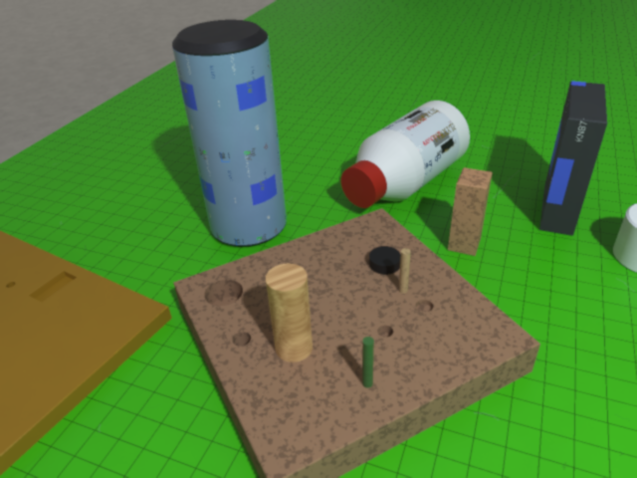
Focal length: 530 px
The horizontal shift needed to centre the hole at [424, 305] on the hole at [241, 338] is 3.7 in.
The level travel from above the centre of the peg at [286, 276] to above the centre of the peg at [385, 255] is 3.1 in.
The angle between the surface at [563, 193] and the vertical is 0 degrees.
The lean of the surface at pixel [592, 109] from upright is 90 degrees.
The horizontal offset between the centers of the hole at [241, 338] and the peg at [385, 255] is 3.7 in.
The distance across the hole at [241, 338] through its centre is 0.4 in.
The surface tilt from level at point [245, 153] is 90 degrees.
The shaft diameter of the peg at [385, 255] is 0.7 in.
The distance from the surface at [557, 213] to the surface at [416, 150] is 3.9 in.
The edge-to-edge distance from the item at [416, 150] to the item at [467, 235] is 1.4 in.
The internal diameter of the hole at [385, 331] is 0.3 in.
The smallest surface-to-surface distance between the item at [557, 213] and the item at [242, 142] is 6.7 in.
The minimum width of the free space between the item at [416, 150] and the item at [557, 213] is 2.3 in.
